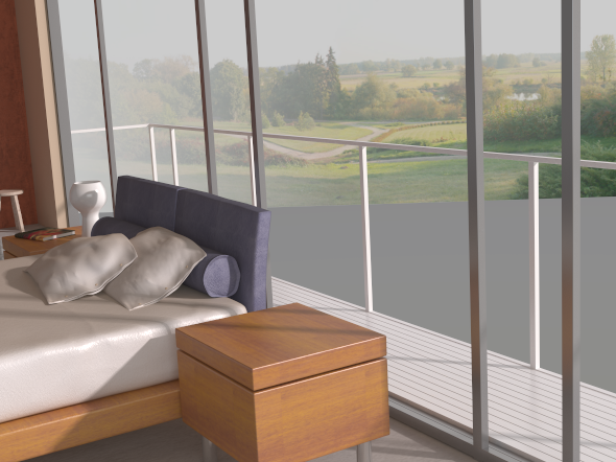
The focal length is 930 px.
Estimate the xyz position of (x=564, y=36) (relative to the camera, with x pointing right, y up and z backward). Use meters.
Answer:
(0.83, 0.63, -2.99)

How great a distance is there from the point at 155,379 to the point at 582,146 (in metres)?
21.3

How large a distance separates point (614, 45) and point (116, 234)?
2077 centimetres

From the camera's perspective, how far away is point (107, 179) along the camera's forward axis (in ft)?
82.6

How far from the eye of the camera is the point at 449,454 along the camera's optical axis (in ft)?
12.1

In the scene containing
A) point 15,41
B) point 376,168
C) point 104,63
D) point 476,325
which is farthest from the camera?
point 376,168

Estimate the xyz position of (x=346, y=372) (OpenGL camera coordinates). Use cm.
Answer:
(14, -51, -331)

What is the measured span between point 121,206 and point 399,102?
1907 cm

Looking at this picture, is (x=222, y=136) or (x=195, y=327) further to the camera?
(x=222, y=136)

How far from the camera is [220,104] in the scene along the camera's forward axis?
24.4 metres

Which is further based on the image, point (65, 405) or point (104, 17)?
point (104, 17)

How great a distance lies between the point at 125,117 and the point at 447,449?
22.1 meters

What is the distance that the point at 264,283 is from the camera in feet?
13.2

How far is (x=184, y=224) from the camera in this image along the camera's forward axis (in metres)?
4.58

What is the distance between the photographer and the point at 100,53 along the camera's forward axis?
6580mm

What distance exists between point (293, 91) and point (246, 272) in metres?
20.4

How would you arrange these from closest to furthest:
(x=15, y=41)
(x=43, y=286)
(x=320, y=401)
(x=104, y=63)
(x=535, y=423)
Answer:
(x=320, y=401), (x=535, y=423), (x=43, y=286), (x=104, y=63), (x=15, y=41)

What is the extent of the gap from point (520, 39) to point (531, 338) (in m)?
19.9

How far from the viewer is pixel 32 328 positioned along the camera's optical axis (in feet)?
12.2

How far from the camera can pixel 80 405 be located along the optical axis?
3576mm

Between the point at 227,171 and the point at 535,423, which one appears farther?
the point at 227,171

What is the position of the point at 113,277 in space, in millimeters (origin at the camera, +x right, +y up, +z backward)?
(-880, -210, -4192)

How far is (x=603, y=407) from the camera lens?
12.7 ft
